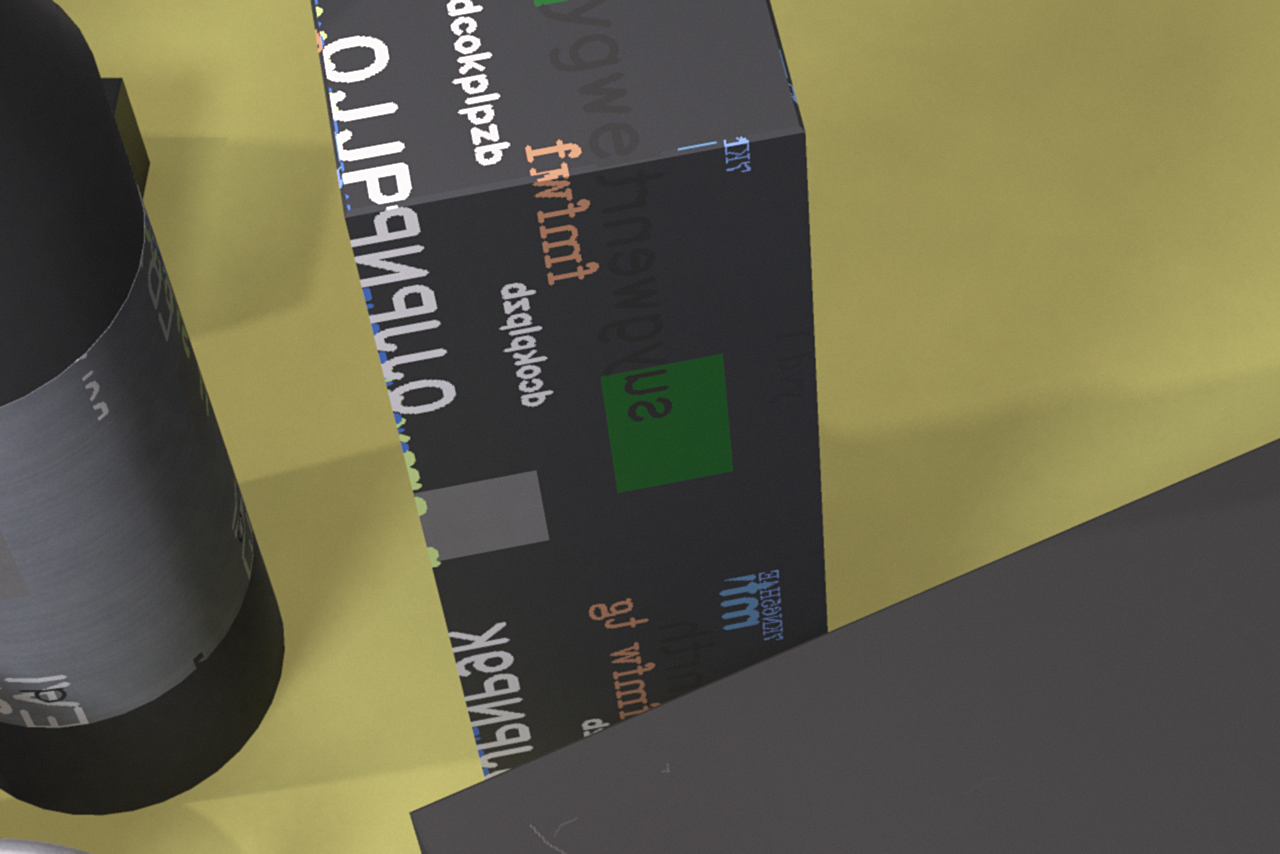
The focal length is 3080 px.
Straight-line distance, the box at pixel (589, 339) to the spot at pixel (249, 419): two hundred nine millimetres.
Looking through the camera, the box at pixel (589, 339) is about five hundred twenty-three millimetres away.
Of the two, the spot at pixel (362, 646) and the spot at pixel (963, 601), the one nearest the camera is the spot at pixel (963, 601).
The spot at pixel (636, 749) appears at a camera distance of five hundred seventy-four millimetres.
